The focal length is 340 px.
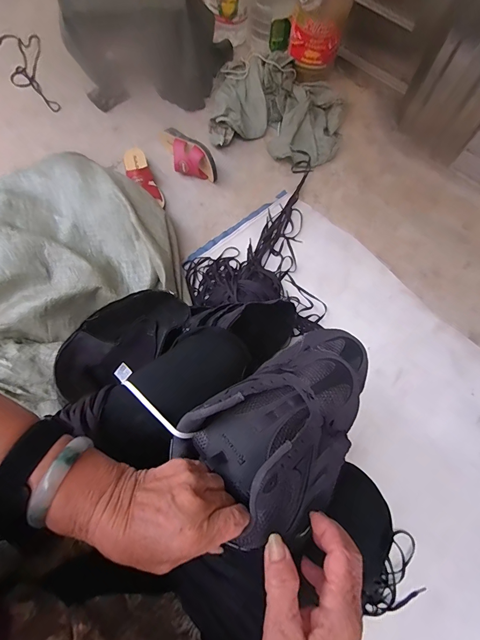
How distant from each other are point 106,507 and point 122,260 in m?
0.64

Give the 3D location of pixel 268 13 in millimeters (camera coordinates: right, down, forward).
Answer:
(92, -983, 1094)

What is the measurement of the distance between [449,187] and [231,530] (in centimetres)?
114.6

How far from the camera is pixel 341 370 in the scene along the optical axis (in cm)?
38.2

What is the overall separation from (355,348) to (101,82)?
1201 mm

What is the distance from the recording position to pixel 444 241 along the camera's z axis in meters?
0.96

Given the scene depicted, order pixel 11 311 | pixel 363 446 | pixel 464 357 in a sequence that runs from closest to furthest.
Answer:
pixel 11 311, pixel 363 446, pixel 464 357

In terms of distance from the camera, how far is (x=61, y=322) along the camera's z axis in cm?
75.5

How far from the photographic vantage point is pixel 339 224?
0.97 meters

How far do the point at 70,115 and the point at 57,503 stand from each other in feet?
4.10

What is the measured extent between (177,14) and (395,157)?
75.7 cm

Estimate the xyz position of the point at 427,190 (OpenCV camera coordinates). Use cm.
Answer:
(55.3, -38.4, 100.9)

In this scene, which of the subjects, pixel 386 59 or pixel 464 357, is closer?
pixel 464 357

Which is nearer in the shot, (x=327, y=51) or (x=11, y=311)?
(x=11, y=311)

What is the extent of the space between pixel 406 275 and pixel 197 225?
1.930 ft

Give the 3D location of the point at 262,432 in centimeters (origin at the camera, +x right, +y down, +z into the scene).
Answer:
(2.2, 10.9, 33.0)

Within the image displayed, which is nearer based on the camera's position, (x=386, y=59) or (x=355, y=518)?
(x=355, y=518)

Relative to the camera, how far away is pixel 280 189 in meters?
1.01

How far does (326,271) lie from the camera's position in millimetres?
910

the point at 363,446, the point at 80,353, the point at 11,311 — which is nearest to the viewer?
the point at 80,353

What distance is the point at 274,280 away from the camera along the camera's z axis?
2.896ft

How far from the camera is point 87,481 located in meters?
0.25

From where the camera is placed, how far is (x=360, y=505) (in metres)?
0.42
